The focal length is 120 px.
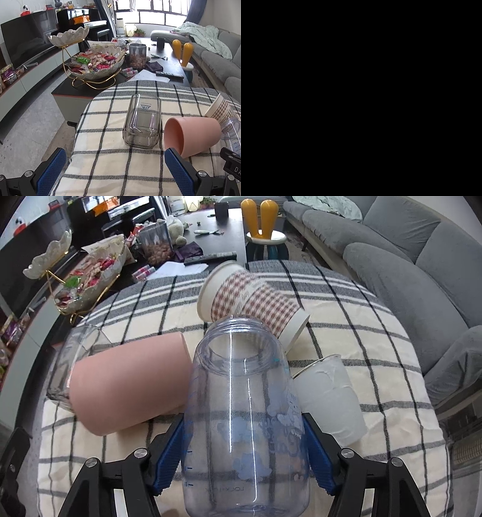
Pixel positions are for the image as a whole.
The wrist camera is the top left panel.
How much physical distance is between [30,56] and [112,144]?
1.807 m

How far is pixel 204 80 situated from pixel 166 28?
3.324 m

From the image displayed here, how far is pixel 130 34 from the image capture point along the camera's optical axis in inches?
158.38

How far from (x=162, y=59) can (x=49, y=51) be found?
1.808m

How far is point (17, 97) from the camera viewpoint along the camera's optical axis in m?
0.954

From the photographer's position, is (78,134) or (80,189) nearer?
(80,189)

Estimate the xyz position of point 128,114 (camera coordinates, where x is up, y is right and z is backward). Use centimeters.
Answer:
(-2.8, 1.5, -20.9)

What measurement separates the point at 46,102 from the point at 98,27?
206.8 cm

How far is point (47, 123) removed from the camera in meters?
0.929

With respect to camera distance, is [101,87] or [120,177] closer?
[120,177]

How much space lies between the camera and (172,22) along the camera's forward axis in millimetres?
3472

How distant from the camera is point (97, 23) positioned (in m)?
2.213

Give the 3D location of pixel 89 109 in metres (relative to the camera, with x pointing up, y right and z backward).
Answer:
(-0.028, -0.081, -0.300)

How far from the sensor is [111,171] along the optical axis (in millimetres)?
174

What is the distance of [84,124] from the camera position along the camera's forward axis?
26.1cm

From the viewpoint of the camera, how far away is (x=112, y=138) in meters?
0.229

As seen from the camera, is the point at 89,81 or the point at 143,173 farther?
the point at 89,81

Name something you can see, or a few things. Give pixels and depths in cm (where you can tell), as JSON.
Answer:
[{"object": "clear grey square cup", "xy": [143, 125]}, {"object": "coffee table", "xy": [70, 93], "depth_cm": 53.0}, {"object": "round table", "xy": [109, 177], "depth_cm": 16.5}]
